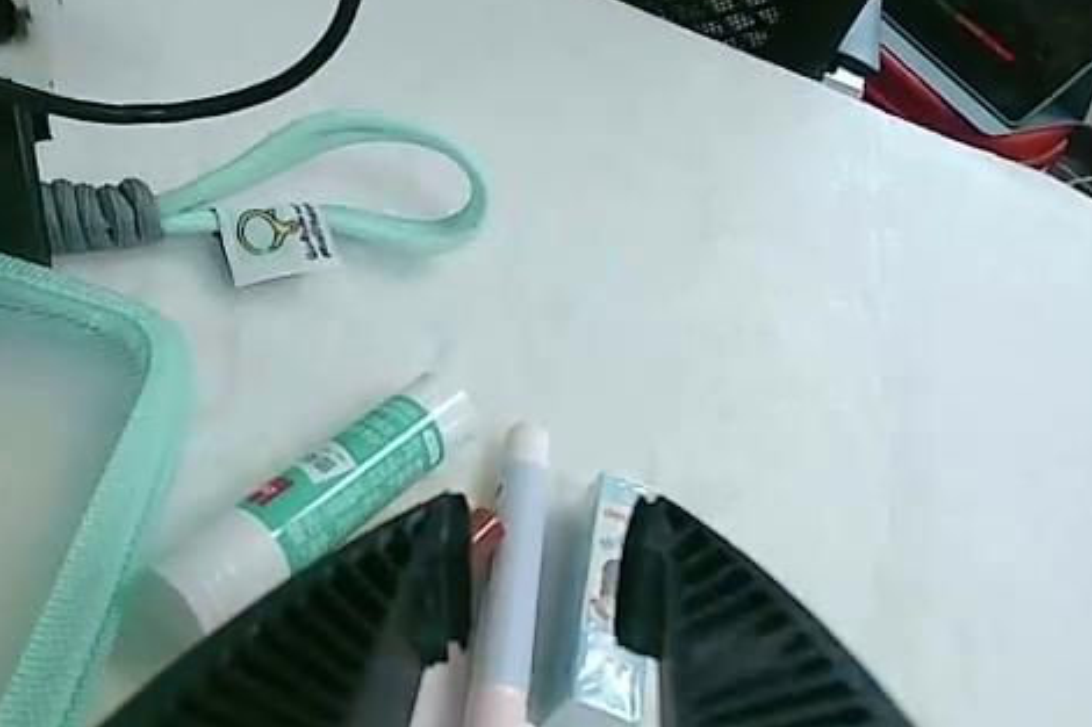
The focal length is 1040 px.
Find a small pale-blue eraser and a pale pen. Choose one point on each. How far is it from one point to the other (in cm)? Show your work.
Small pale-blue eraser: at (588, 614), depth ≈ 21.9 cm
Pale pen: at (500, 663), depth ≈ 21.6 cm
Gap across the image ≈ 2.1 cm
Depth gap = 21.9 - 21.6 = 0.3 cm
Distance = √(gap across the image² + depth gap²) = √(2.1² + 0.3²) = 2.1 cm
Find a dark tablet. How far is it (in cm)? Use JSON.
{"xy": [1018, 1], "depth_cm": 124.9}
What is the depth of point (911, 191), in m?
0.41
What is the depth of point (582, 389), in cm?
28.9
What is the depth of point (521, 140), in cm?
35.5
